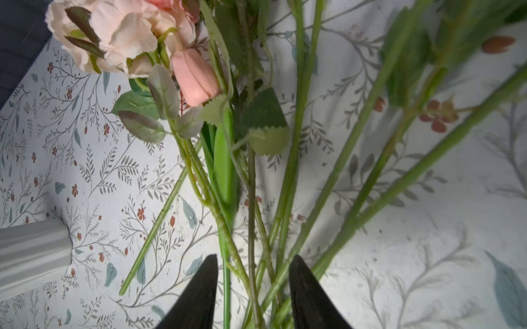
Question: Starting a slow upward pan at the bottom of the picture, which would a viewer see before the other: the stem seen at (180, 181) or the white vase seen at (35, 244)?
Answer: the white vase

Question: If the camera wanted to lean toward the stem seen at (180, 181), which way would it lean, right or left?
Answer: left

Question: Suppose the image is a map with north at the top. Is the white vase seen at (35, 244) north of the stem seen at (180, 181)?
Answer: no

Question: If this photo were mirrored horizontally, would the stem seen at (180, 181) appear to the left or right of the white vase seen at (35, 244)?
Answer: left

